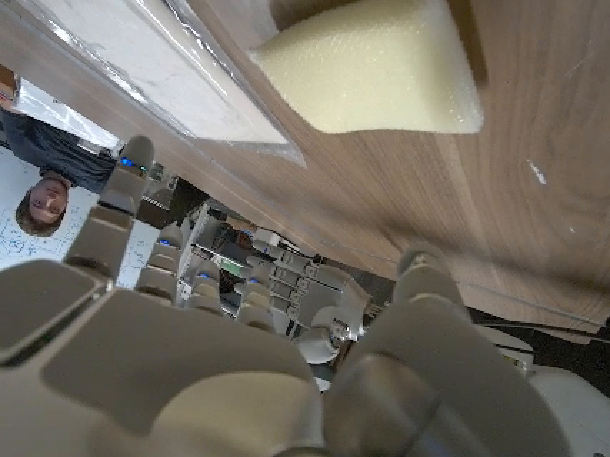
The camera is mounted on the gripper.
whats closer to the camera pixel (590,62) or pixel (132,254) Pixel (590,62) is nearer.
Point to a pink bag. No pink bag in view, so I can't say.
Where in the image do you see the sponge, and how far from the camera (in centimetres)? (380,66), 14 cm
